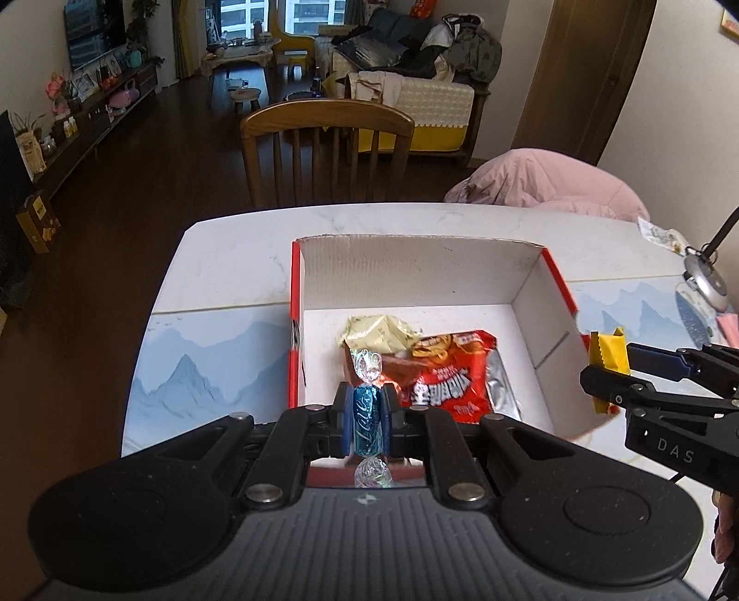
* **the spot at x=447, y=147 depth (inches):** 74.3
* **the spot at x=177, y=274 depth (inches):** 16.5
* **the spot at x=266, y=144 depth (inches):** 83.5
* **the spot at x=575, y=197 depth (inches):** 28.2
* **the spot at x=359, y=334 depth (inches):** 13.1
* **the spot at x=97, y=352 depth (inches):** 43.0
